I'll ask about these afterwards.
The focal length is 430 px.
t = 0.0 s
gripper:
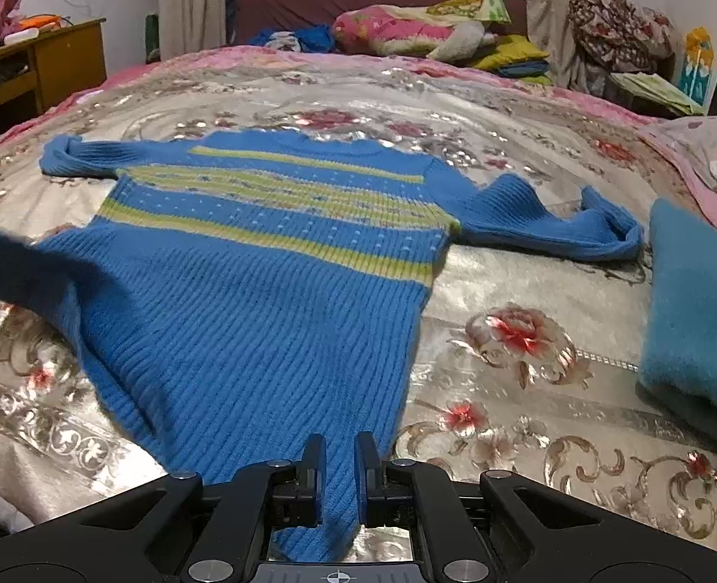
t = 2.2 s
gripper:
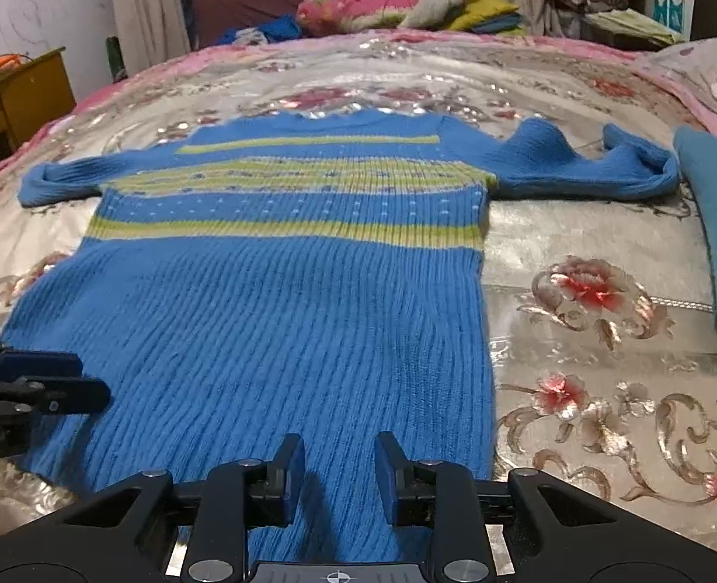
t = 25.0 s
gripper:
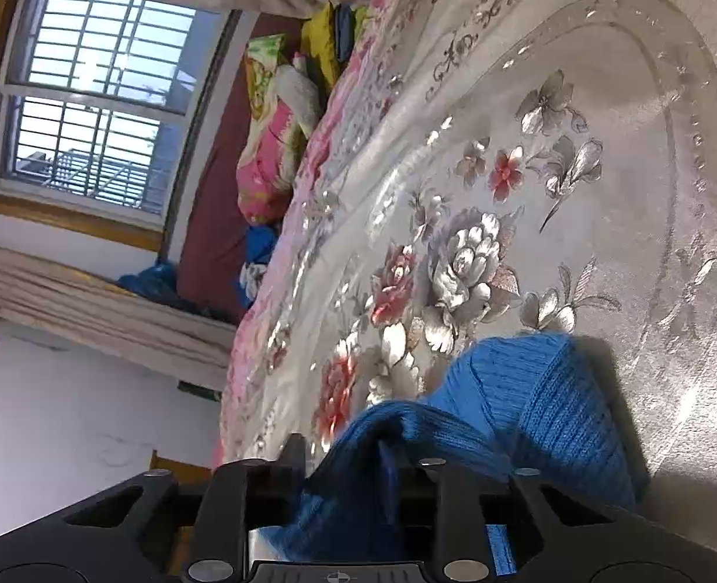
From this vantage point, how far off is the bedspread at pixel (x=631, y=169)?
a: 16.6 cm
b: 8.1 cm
a
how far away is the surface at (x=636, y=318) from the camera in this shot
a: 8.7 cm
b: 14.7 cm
b
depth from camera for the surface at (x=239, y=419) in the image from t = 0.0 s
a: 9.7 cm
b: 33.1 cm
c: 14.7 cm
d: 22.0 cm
d
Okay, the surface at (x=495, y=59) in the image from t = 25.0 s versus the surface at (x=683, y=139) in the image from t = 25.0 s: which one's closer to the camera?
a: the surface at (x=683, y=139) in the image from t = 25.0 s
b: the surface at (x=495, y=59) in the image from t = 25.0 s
a
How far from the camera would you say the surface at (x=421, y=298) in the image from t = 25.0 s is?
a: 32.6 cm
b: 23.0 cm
a
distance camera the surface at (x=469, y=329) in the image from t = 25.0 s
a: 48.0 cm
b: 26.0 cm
b
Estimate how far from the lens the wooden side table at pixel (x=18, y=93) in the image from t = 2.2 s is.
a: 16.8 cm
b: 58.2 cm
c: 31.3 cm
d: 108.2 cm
d
